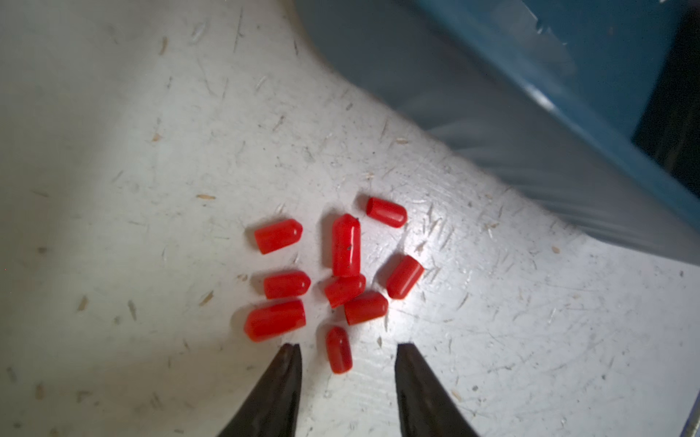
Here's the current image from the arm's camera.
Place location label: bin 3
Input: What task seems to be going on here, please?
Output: Picking up small scattered pieces
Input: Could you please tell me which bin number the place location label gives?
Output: Bin 3
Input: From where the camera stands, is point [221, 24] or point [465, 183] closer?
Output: Point [221, 24]
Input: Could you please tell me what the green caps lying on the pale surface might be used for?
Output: The small cap-like pieces on the surface are red, not green.
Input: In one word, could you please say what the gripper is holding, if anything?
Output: Nothing
